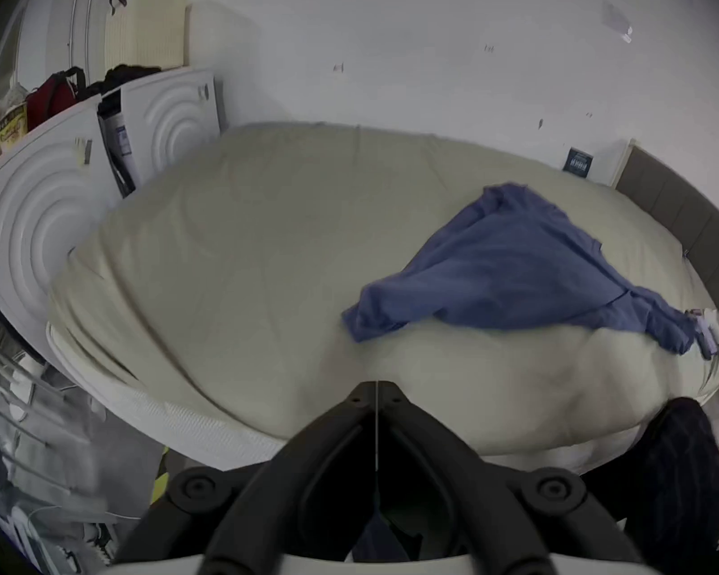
Query: Please tell me the depth of the spot at x=565, y=437 as seen from the camera.
Result: around 0.190 meters
Query: Less than 0.1 meters between the lens and the spot at x=459, y=427? Yes or no?
Result: no
Query: Which is the far one, the spot at x=189, y=118 or the spot at x=492, y=455?
Result: the spot at x=189, y=118
Query: How far away from the viewer does the spot at x=520, y=254 sit?
Result: around 0.352 meters
